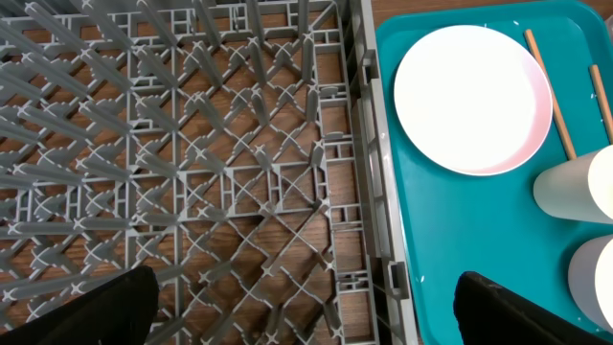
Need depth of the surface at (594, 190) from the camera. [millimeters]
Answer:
Around 278 millimeters.
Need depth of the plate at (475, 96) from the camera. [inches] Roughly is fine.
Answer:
Maybe 15 inches.
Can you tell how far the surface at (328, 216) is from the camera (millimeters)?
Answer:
Roughly 338 millimeters from the viewpoint.
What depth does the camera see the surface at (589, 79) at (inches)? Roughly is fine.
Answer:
Roughly 15 inches from the viewpoint.
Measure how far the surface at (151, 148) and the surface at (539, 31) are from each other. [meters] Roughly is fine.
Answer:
It comes to 0.50 meters.
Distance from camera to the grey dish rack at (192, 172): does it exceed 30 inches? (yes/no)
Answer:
no
